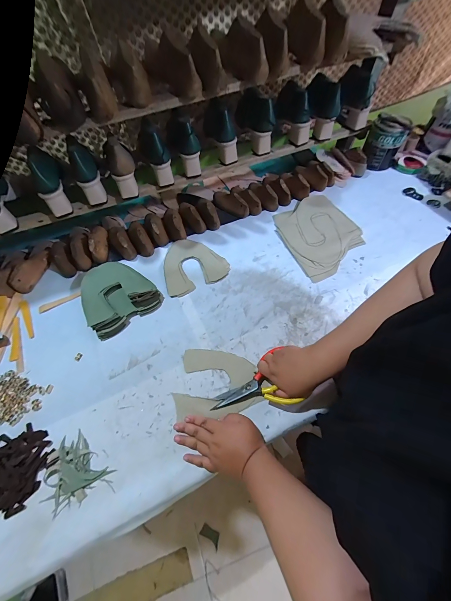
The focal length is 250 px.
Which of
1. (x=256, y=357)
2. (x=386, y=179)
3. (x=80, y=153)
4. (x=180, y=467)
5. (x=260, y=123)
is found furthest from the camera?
(x=386, y=179)

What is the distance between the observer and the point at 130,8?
0.658 m

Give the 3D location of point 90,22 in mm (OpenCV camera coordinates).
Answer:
(-351, -724, 653)

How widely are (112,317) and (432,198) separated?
98.6cm

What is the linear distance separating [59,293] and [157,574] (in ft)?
3.636

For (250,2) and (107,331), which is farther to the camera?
(250,2)

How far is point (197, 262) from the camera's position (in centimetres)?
69.8

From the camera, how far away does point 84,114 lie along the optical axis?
0.513 m

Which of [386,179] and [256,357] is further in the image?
[386,179]

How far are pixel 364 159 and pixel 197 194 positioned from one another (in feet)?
2.000

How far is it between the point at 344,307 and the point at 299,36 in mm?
662

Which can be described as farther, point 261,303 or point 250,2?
point 250,2

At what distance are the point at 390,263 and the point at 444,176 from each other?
16.49 inches

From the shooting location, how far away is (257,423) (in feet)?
1.633

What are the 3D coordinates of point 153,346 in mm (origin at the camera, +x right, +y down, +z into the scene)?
(-168, 108, 584)

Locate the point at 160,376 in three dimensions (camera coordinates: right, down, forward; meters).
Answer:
(-0.142, 0.166, 0.550)

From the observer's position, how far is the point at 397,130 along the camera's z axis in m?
0.752

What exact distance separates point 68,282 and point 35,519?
50.8 cm

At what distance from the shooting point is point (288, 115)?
0.895 meters

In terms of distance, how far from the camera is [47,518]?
429 millimetres

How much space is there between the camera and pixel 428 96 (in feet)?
4.010

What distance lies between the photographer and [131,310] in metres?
0.612

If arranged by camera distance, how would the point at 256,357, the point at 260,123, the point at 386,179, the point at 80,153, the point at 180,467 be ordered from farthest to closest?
the point at 386,179, the point at 260,123, the point at 80,153, the point at 256,357, the point at 180,467
